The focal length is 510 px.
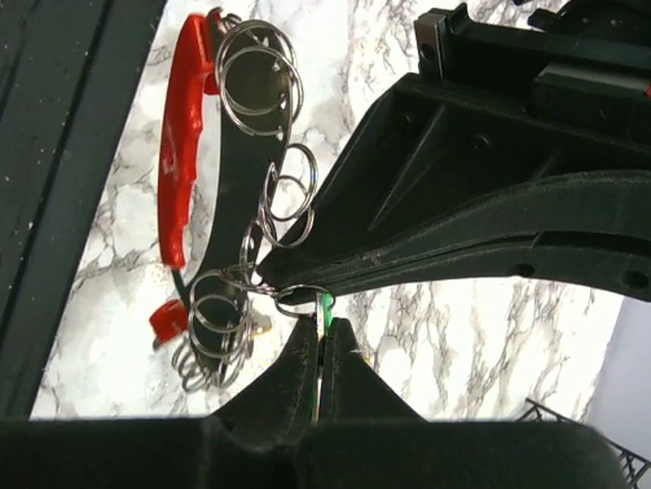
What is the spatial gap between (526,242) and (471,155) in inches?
1.28

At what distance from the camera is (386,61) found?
510 millimetres

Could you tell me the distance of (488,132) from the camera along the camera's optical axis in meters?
0.15

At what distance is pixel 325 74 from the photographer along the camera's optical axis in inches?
19.04

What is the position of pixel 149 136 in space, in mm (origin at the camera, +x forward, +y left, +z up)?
(423, 143, 88)

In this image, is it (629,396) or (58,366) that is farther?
(629,396)

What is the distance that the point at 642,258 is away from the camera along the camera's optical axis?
13.7 centimetres

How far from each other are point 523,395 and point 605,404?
0.16 meters

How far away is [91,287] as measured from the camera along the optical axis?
0.42 metres

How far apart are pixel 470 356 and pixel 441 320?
0.227 ft

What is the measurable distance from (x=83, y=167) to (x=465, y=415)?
19.67 inches

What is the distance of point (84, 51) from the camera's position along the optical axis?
0.40m

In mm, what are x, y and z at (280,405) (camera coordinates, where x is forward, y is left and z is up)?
(83, 7, -27)

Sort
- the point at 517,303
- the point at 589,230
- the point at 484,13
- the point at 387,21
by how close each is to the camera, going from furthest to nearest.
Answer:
the point at 517,303
the point at 484,13
the point at 387,21
the point at 589,230

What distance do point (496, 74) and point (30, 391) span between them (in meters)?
0.41

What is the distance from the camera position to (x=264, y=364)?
1.607ft

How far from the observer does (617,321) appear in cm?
73.5

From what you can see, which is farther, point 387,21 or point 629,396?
point 629,396

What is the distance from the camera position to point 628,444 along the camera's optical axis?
2.208ft

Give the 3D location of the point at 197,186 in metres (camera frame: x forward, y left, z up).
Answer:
(0.443, 0.110, 0.049)

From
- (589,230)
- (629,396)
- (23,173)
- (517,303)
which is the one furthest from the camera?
(629,396)

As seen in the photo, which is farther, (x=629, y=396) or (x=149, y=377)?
(x=629, y=396)

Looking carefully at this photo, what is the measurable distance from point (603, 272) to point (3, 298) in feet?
1.34
